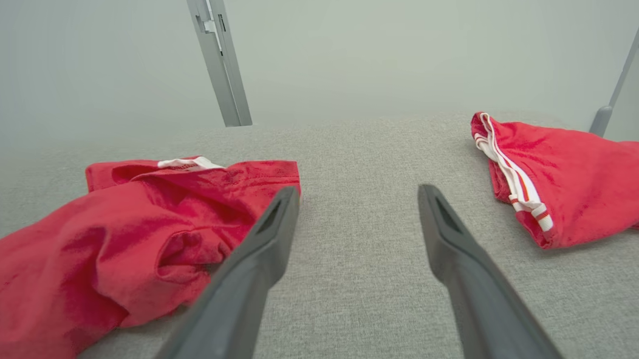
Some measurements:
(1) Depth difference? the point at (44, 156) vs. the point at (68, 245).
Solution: 0.272 meters.
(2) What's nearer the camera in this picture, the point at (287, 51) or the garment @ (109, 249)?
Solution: The garment @ (109, 249).
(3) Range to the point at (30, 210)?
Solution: 0.330 meters.
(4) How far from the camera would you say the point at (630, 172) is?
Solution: 0.239 meters.
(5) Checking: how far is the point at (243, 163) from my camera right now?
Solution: 0.234 meters.
